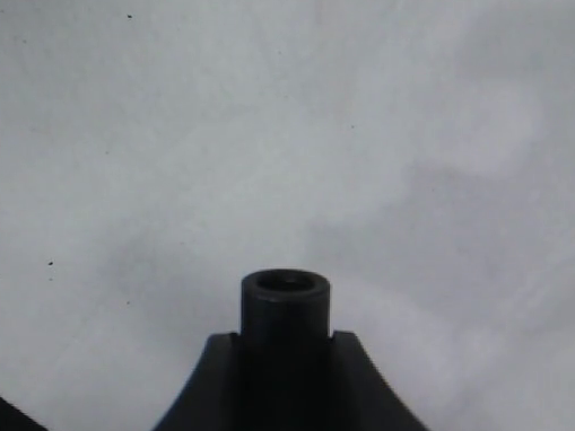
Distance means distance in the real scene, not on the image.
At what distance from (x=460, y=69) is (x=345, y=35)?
0.159 ft

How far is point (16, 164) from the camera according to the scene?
22.4 centimetres

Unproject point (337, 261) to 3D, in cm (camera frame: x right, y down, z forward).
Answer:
(2.1, 2.0, 23.6)

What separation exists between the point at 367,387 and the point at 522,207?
170 millimetres

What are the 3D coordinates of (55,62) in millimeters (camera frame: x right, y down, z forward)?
(-91, -60, 218)

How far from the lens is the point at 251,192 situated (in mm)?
230

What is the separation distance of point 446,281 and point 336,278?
0.048 metres

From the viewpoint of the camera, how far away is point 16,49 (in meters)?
0.217

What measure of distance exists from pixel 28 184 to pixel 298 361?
166 millimetres

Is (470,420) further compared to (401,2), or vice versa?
(470,420)

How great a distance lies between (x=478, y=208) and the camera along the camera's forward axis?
234mm

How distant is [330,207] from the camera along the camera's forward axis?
232mm

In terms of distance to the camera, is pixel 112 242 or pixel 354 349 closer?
pixel 354 349

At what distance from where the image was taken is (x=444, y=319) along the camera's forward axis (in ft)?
0.797

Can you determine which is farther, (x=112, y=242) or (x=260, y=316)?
(x=112, y=242)

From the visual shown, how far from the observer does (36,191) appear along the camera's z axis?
0.227m

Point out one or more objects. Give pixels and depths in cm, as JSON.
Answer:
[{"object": "black sleeve", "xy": [284, 390], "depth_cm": 10.6}, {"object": "white cloth", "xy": [81, 126], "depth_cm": 22.3}]

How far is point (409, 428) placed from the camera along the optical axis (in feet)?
0.266
